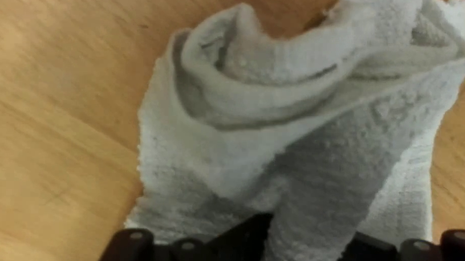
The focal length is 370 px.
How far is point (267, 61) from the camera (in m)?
0.130
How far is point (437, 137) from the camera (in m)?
0.186
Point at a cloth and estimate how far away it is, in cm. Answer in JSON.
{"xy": [289, 123], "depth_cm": 13.2}
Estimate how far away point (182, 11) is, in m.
0.146
